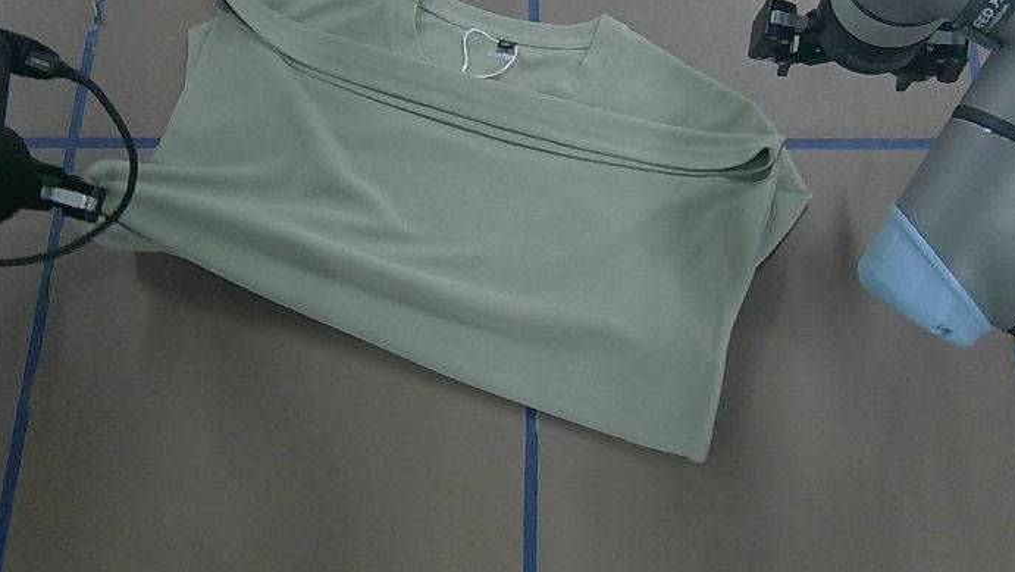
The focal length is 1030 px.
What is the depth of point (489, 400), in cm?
81.7
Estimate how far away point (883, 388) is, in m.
0.826
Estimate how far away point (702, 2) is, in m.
0.950
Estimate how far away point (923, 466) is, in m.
0.801
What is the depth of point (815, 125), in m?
0.907
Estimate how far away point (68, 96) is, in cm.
90.5
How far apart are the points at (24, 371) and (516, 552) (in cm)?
42.0
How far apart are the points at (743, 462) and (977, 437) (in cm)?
18.9
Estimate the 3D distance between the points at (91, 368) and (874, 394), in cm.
62.8
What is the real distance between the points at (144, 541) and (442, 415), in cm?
24.1
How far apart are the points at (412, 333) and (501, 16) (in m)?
0.309
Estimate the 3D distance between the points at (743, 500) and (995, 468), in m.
0.199
